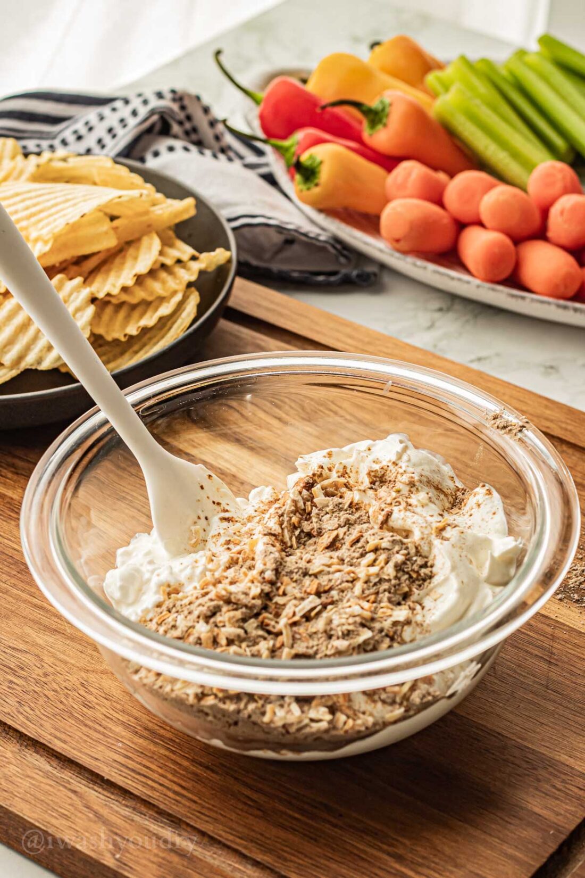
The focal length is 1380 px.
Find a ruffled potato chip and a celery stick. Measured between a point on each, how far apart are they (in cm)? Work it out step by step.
Ruffled potato chip: pixel (171, 278), depth ≈ 66.2 cm
Celery stick: pixel (527, 112), depth ≈ 82.8 cm
Offset across the image ≈ 23.1 cm
Depth offset = 82.8 - 66.2 = 16.6 cm
Straight-line distance = √(offset across the image² + depth offset²) = √(23.1² + 16.6²) = 28.4 cm
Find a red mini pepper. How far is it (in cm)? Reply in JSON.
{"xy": [313, 140], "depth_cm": 78.2}
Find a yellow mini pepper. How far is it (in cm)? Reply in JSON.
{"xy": [357, 81], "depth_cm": 81.8}
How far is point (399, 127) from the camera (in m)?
0.773
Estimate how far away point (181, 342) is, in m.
0.635
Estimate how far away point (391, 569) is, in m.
0.512
